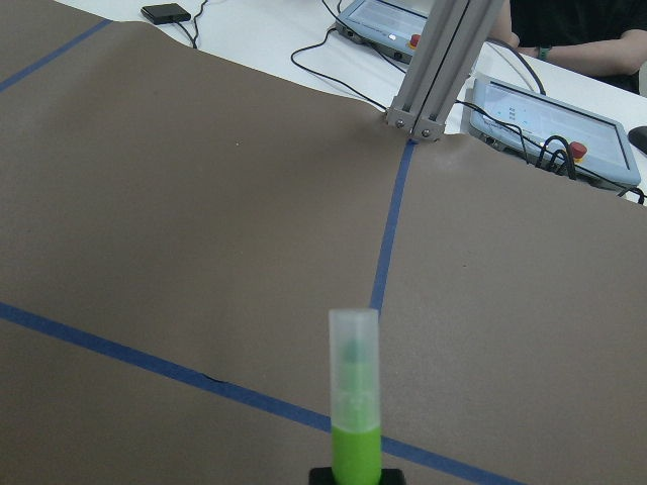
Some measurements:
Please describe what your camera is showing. A brown surface marked with strips of blue tape, with a green and translucent upright shape at the bottom, and a metal post, cables, two grey panels with red buttons and part of a person at the top.
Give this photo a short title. Blue tape lines on brown surface
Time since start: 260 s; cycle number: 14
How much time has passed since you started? 260 s have passed since the start.
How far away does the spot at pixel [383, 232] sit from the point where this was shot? ~0.436 m
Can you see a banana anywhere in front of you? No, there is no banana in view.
